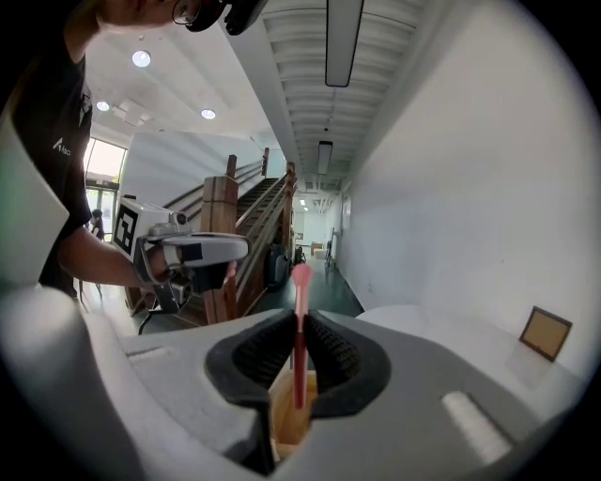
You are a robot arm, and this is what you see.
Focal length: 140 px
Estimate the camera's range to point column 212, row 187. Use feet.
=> 2.5
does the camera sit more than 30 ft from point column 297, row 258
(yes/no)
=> no
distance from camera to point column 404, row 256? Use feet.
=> 3.3
